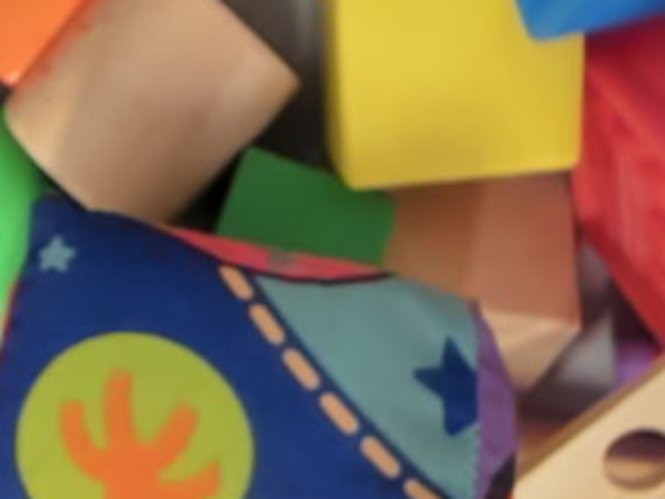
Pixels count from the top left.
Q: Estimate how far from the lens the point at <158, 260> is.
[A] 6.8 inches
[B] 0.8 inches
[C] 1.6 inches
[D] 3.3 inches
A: [A]
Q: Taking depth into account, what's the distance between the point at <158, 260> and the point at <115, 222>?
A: 0.4 inches
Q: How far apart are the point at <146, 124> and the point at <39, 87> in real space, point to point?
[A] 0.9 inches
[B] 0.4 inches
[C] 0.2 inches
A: [A]
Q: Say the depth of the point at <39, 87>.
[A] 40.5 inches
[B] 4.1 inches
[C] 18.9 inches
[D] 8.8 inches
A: [D]
